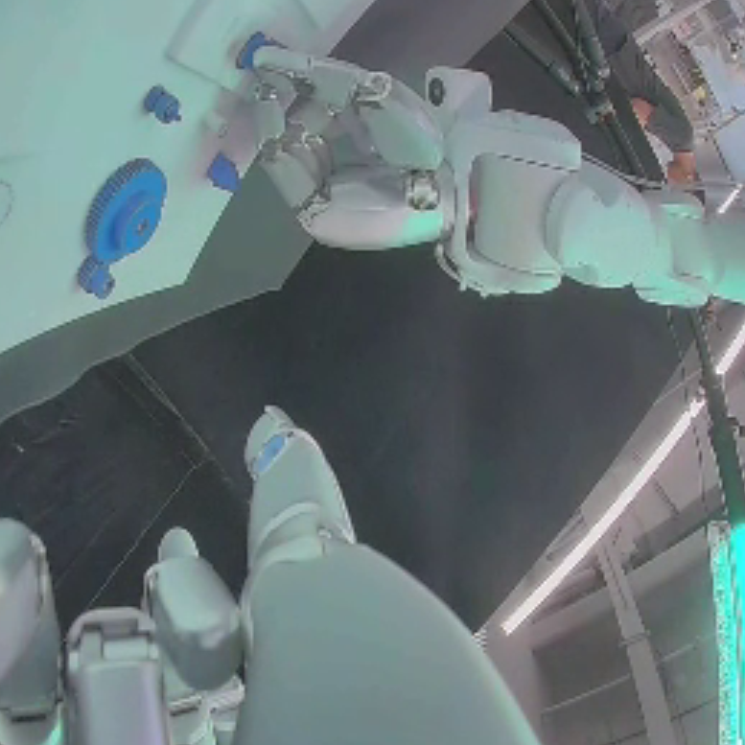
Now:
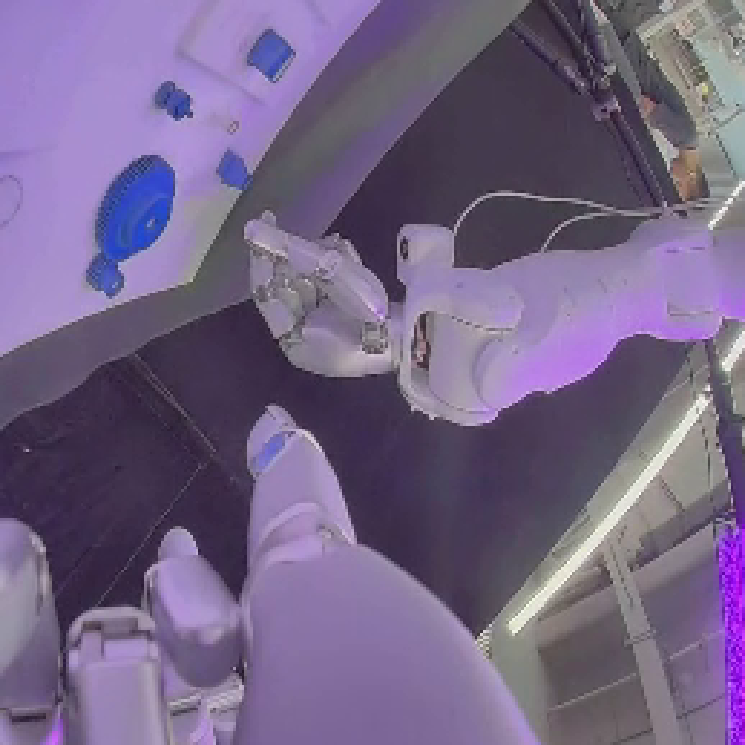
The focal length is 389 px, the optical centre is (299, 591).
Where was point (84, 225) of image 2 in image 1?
[75, 229]
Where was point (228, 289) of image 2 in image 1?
[222, 291]
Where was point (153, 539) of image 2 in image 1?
[149, 539]
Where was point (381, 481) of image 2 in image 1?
[375, 483]
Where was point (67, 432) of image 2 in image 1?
[62, 432]
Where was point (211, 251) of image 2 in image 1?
[203, 253]
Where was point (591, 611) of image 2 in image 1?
[585, 612]
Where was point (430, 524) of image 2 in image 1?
[423, 526]
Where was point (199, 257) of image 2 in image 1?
[191, 259]
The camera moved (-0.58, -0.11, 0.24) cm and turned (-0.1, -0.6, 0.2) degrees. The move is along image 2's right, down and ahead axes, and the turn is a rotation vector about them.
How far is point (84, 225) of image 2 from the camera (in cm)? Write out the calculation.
Same point in image 1: (75, 229)
Lens distortion: too large to triangulate
Estimated depth ≈ 17.1 cm
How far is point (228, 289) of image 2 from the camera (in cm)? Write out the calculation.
Same point in image 1: (222, 291)
Lens distortion: too large to triangulate
Estimated depth ≈ 48.6 cm
